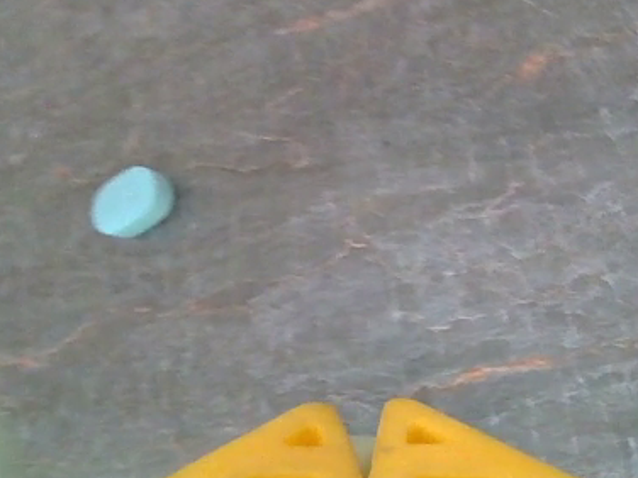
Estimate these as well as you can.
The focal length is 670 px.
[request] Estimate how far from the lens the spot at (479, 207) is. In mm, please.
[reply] 374 mm.
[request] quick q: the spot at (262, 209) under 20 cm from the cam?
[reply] Nope
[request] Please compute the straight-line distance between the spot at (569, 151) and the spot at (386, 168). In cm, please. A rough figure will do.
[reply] It's about 11 cm.
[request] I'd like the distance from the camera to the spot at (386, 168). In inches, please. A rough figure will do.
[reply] I'd say 16 in.
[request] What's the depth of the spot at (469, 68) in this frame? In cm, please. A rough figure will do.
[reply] I'd say 39 cm.
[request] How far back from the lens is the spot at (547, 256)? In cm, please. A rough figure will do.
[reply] Somewhere near 35 cm.
